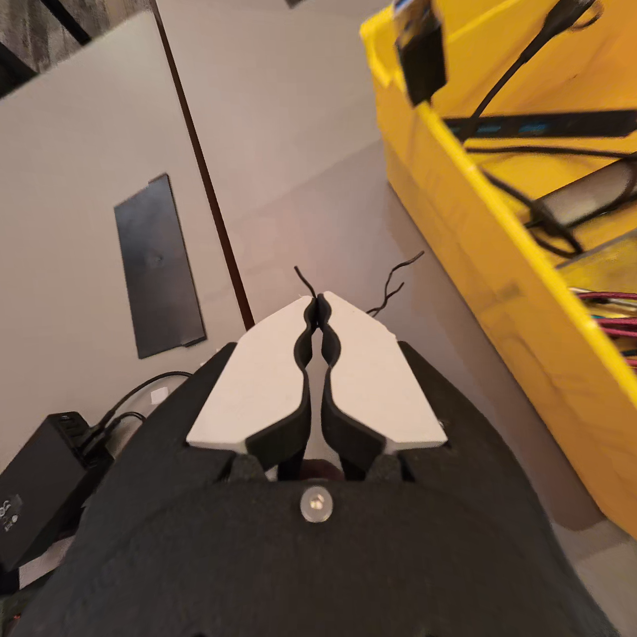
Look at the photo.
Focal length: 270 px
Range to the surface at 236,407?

0.071 m.

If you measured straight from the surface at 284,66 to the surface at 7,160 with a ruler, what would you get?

0.395 m.

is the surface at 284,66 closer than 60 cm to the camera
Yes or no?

Yes.

